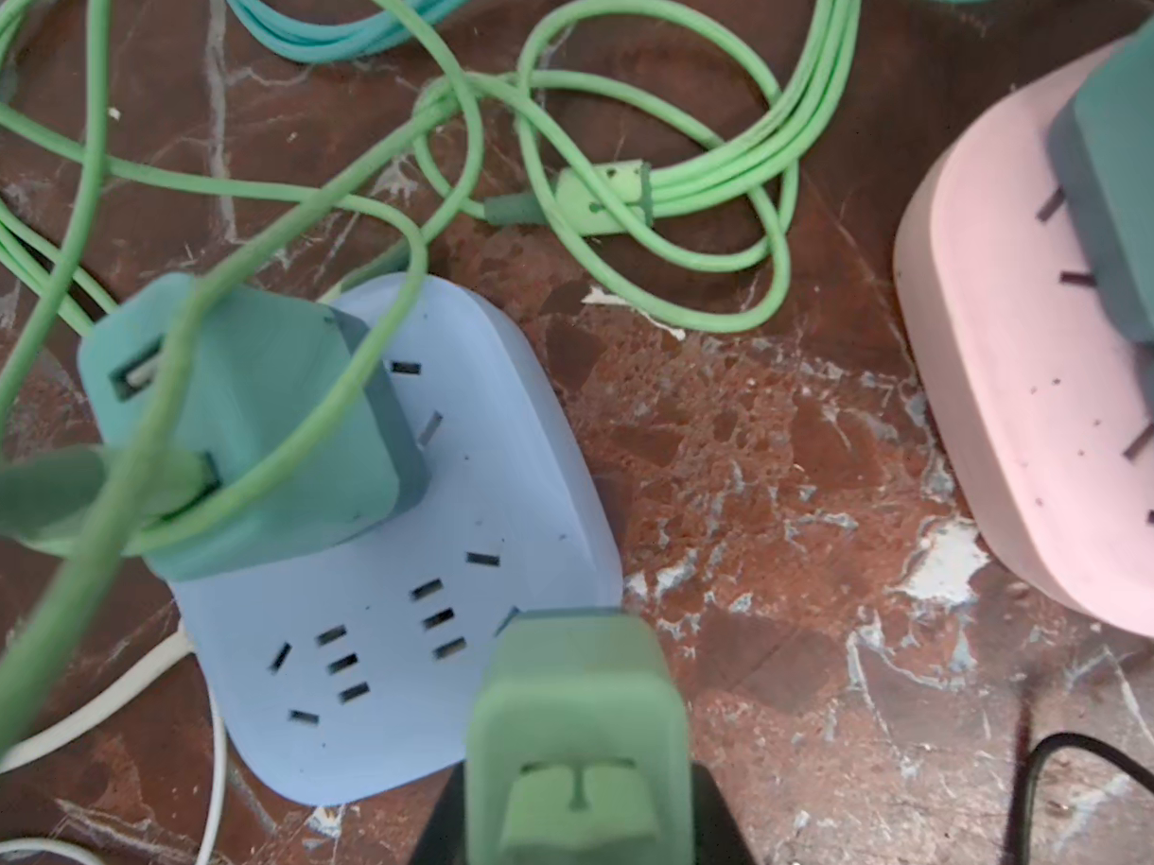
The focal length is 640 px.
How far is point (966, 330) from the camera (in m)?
0.116
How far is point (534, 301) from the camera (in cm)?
16.4
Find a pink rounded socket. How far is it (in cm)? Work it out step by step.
Pixel: (1026, 365)
Edges: (983, 114), (1152, 635)
Apparent span = √((1152 - 983)² + (635 - 114)²) = 548 px
Real span ≈ 9.1 cm
Distance = focal length × real span / apparent span = 640 × 9.1 / 548 = 10.6 cm
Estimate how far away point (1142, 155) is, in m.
0.088
